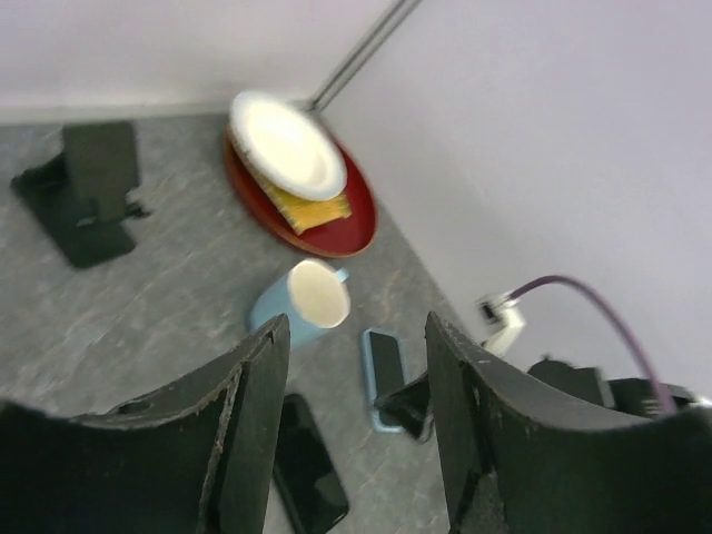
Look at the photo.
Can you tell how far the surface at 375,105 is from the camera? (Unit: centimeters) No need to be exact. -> Depth: 88 centimeters.
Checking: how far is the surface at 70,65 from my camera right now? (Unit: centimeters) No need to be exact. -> Close to 49 centimeters.
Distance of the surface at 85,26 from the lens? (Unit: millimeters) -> Looks like 456 millimeters.
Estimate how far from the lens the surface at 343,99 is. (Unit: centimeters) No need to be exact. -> Roughly 91 centimeters.
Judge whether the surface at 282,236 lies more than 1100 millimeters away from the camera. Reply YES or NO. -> NO
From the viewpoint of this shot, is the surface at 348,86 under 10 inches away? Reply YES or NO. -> NO
